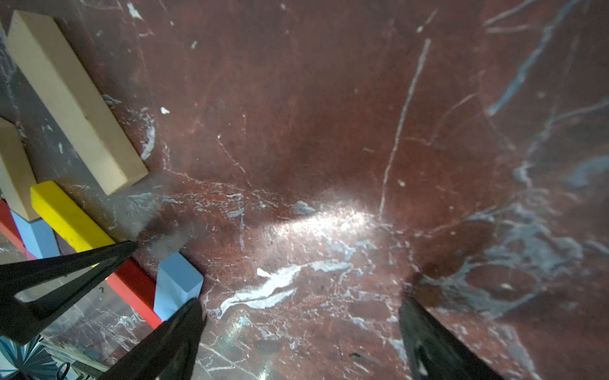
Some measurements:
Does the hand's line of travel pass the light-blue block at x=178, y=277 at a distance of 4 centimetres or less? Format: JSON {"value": false}
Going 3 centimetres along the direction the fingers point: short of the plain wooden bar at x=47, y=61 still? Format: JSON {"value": true}
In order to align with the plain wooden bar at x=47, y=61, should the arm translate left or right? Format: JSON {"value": "left"}
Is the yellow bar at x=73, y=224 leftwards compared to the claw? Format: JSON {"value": true}
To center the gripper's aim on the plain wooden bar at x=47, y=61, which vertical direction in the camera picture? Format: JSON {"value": "up"}
